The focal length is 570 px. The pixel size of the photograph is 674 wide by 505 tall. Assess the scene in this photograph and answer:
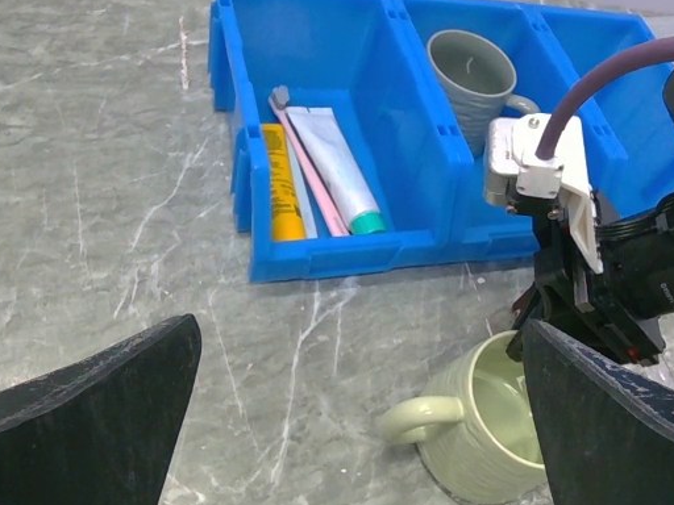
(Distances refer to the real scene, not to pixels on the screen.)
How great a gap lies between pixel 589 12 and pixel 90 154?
0.507m

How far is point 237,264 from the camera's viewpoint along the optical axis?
1.497ft

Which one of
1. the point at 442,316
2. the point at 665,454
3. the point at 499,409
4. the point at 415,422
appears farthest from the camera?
the point at 442,316

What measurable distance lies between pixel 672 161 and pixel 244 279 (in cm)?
45.1

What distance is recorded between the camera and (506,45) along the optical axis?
1.879ft

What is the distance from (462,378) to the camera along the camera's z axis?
35.1cm

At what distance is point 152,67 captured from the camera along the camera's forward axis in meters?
0.550

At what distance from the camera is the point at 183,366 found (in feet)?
0.463

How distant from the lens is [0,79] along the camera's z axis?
1.654 feet

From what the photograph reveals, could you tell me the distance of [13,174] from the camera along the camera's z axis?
1.500ft

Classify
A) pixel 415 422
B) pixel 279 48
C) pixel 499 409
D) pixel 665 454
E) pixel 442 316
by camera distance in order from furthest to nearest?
pixel 279 48, pixel 442 316, pixel 499 409, pixel 415 422, pixel 665 454

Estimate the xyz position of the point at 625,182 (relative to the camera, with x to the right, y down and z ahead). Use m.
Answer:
(0.325, -0.079, 0.615)

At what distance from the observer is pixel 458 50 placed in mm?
551

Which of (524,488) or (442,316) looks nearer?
(524,488)

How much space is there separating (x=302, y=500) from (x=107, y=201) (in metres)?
0.272

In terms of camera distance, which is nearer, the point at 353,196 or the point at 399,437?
the point at 399,437

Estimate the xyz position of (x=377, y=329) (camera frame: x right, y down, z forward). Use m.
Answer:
(0.033, 0.061, 0.452)

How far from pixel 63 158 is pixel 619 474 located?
48.3 cm

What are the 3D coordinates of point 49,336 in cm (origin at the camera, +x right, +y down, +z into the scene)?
(-19.3, 5.7, 39.7)

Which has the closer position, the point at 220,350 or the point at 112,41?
the point at 220,350

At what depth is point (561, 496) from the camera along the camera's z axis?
112 mm

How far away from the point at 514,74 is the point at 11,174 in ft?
1.435

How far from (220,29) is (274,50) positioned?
0.076 metres
